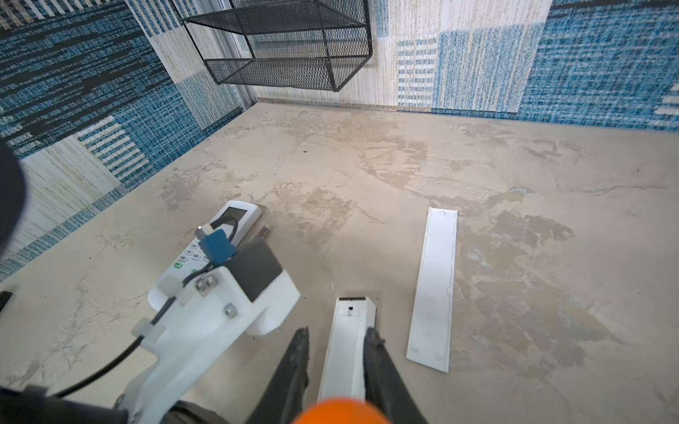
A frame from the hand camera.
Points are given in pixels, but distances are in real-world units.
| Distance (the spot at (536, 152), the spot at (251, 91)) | 0.66 meters |
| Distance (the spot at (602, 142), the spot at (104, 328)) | 0.60 meters |
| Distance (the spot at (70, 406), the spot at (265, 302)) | 0.07 meters |
